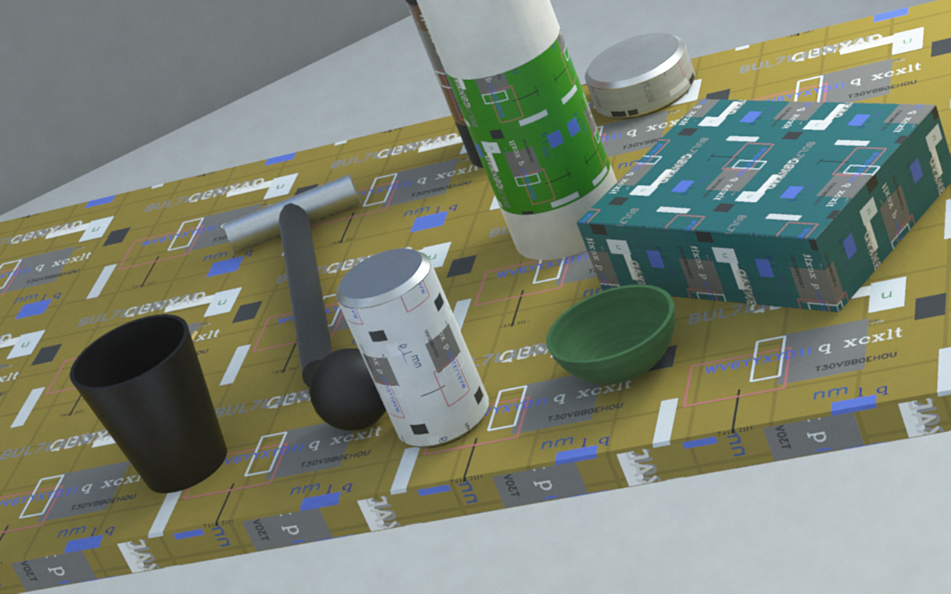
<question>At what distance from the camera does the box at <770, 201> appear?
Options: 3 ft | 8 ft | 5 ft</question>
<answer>5 ft</answer>
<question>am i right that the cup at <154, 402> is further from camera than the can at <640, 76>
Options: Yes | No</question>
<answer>No</answer>
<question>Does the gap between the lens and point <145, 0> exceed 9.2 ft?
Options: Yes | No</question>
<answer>Yes</answer>
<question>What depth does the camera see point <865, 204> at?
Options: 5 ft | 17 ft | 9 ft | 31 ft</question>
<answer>5 ft</answer>
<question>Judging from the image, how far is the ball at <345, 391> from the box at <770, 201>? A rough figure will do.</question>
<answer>1 ft.</answer>
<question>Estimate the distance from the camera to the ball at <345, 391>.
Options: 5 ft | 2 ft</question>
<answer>5 ft</answer>
